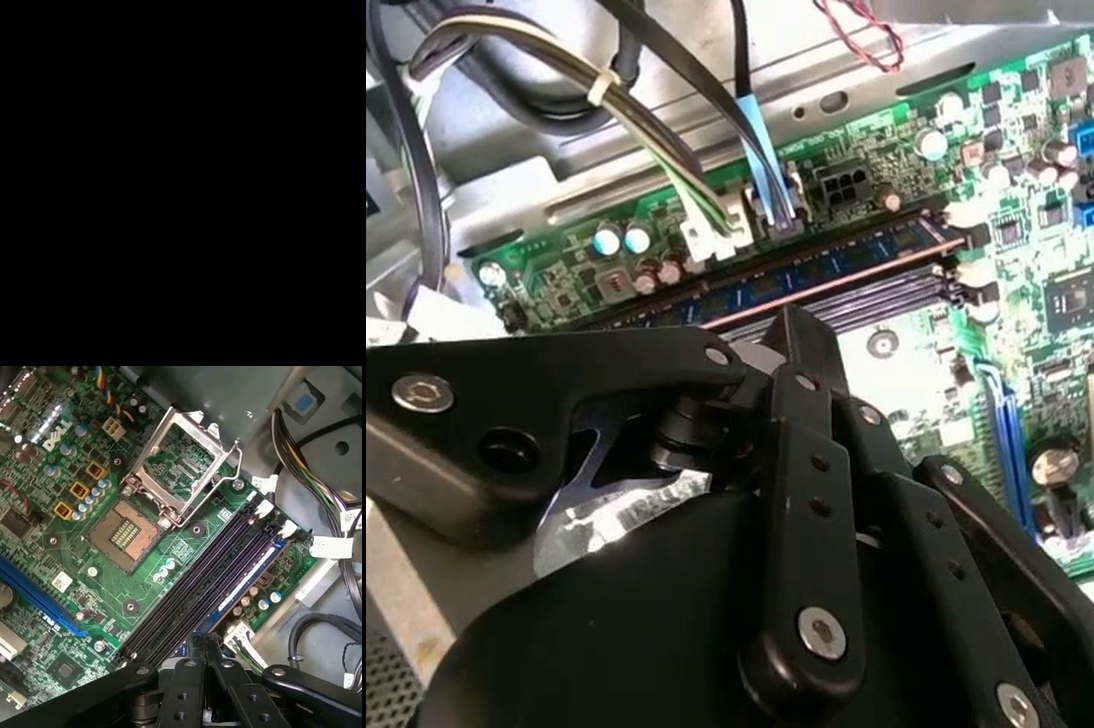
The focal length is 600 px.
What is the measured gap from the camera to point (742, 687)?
0.061 m

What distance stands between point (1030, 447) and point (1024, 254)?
0.291 feet

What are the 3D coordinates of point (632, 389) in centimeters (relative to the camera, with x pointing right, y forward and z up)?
(-1.5, 9.4, -0.4)

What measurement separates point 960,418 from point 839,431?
14.1cm

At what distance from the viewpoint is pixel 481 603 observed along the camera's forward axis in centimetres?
6.5

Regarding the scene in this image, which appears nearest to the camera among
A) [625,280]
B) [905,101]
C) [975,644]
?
[975,644]

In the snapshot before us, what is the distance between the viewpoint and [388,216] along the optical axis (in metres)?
0.201

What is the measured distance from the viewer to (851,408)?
119 millimetres

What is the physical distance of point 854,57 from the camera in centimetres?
18.3

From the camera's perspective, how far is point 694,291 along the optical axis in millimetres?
198

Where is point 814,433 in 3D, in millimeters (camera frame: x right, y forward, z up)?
(14, 98, -11)

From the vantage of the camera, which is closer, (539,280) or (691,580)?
(691,580)

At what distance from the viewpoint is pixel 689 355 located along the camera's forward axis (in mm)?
110

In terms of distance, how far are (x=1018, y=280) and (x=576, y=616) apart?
0.197m

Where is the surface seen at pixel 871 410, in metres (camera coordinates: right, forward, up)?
(0.030, 0.124, -0.010)

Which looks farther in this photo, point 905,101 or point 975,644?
point 905,101

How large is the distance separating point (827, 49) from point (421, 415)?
0.166 meters

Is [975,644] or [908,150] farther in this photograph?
[908,150]

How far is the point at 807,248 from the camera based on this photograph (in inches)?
7.66

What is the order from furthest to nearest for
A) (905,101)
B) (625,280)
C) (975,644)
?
1. (625,280)
2. (905,101)
3. (975,644)

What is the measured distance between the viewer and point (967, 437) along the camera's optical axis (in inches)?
9.53

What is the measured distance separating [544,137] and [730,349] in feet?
0.391

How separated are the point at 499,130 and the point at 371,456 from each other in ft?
0.521
